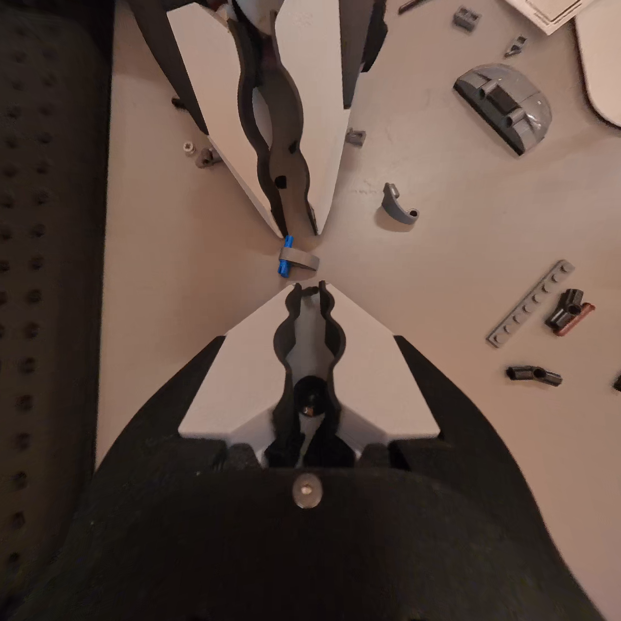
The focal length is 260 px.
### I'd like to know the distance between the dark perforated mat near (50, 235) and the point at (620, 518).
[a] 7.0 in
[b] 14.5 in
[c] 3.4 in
[b]

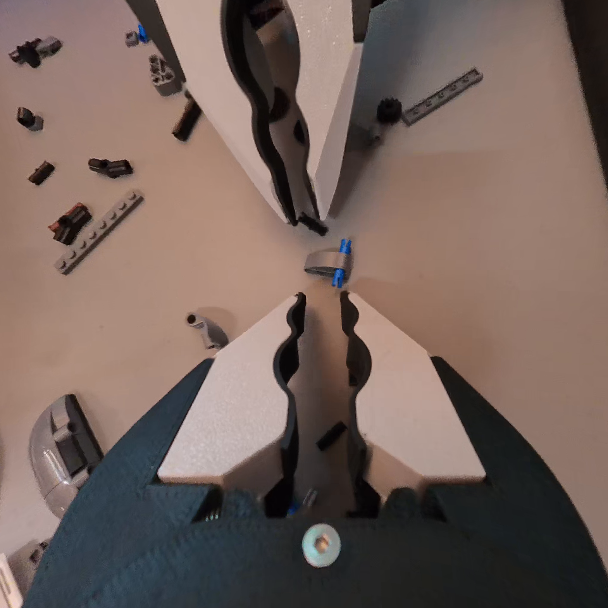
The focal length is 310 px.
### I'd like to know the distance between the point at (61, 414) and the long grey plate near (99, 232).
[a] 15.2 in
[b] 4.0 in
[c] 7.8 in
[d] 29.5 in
[b]

